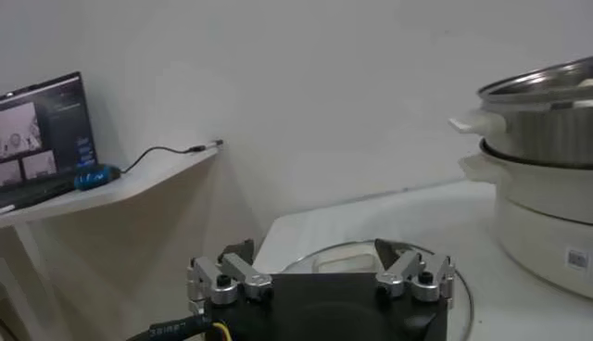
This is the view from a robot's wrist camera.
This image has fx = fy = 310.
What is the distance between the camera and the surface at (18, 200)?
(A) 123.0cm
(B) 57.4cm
(B) 57.4cm

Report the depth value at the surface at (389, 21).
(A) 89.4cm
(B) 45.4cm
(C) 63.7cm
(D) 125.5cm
(C) 63.7cm

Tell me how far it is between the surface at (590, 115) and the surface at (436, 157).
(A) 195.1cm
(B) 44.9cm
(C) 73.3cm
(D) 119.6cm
(B) 44.9cm

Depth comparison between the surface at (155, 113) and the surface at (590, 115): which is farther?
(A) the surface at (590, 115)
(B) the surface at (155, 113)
(B) the surface at (155, 113)

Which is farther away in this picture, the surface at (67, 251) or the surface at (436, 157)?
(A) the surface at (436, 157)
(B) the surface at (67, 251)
(B) the surface at (67, 251)

